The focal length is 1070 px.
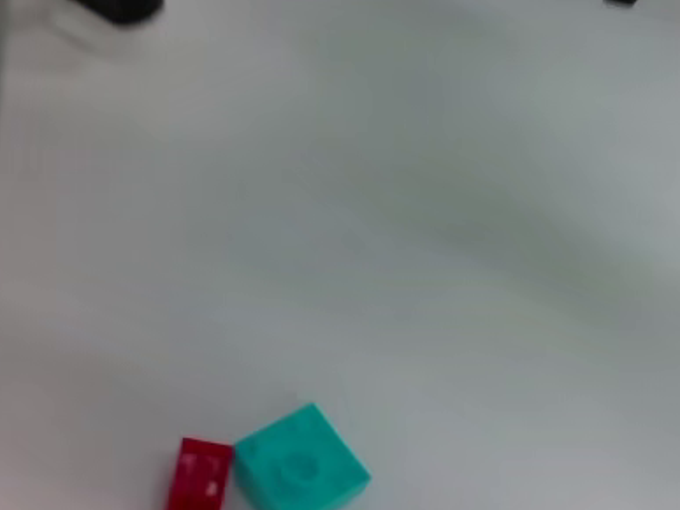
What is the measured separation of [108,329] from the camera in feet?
1.163

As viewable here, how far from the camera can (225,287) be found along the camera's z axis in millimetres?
379

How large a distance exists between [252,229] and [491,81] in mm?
164

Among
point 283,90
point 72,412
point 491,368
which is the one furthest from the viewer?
point 283,90

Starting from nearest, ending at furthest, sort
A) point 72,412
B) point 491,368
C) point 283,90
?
point 72,412
point 491,368
point 283,90

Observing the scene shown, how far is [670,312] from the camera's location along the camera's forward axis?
17.01 inches

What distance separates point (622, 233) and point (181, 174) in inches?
7.44

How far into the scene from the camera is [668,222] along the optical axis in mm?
470

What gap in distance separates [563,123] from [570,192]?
0.047 m

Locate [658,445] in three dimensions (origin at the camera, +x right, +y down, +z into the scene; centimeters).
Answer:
(11.5, 6.9, 38.5)

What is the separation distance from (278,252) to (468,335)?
77mm

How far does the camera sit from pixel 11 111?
409 mm

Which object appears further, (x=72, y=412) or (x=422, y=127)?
(x=422, y=127)

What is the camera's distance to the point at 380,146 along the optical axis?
1.483 ft

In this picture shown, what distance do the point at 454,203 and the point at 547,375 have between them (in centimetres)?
8.7

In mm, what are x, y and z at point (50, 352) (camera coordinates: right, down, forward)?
(-91, 31, 343)

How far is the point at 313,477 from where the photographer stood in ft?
1.076

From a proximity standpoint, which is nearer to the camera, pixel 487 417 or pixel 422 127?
pixel 487 417

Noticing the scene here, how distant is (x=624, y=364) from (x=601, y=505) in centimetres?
6.5

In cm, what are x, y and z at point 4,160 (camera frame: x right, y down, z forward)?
(-12.0, -3.4, 39.1)

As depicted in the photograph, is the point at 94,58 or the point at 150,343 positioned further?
the point at 94,58

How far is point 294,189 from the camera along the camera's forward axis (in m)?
0.421

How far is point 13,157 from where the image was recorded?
1.291 feet
